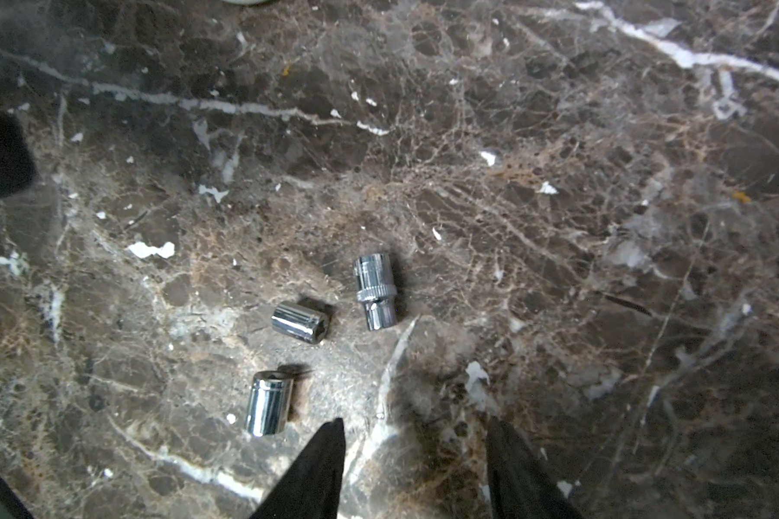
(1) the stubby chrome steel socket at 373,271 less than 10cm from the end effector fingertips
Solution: Yes.
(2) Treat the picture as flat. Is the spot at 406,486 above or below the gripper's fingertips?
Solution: Below.
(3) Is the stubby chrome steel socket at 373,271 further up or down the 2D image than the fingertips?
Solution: Up.
